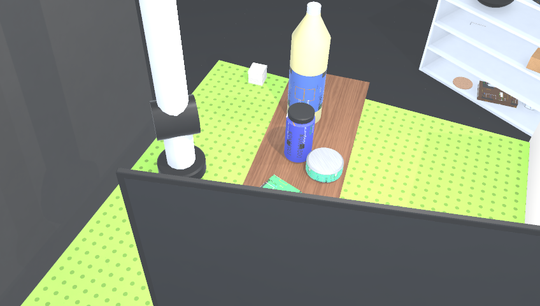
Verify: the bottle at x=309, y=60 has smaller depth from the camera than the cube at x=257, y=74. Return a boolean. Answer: True
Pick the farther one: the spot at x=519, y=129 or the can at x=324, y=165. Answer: The spot at x=519, y=129.
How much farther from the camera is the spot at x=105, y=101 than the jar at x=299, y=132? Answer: 34.4 centimetres.
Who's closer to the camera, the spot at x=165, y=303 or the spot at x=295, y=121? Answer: The spot at x=165, y=303.
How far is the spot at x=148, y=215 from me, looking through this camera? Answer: 65.5 centimetres.
